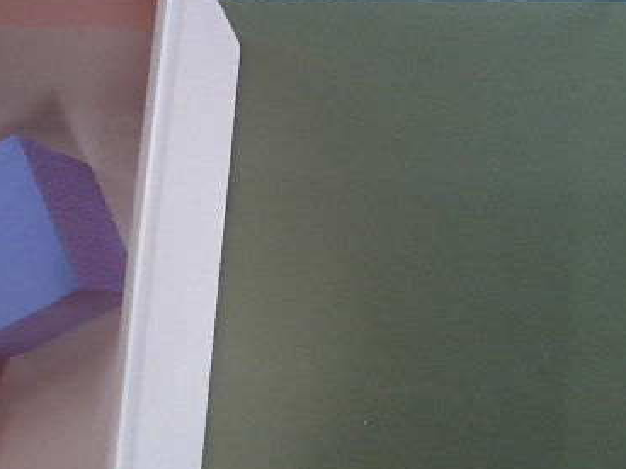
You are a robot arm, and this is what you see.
Prompt: Check whether the distance from the camera to the point at (274, 313) is below 20 cm. Format: JSON
Response: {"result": false}

Prompt: Camera-to-point at (613, 72) range in cm? Format: JSON
Response: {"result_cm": 30.6}

Prompt: How far off is the point at (359, 114) from whoever took this picture in cm? Format: JSON
Response: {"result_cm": 32.1}

Prompt: Tell me the distance from the viewpoint to the point at (392, 160). [cm] Format: JSON
Response: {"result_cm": 31.8}

